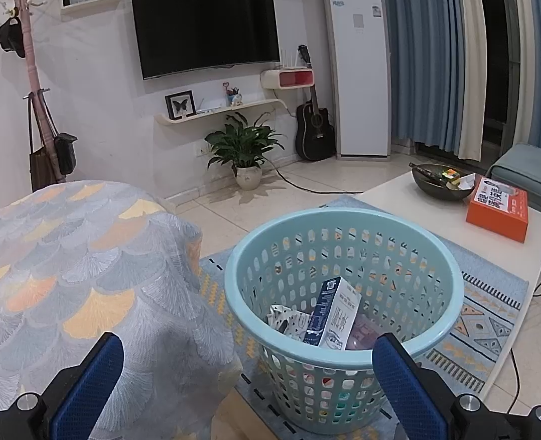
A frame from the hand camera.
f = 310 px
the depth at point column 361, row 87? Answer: 2.40m
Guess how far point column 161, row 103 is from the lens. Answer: 1.83m
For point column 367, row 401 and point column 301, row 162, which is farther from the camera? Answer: Point column 301, row 162
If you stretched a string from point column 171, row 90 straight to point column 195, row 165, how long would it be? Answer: 0.56m
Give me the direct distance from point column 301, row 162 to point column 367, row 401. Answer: 2.52m
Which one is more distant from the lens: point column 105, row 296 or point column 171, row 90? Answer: Point column 171, row 90
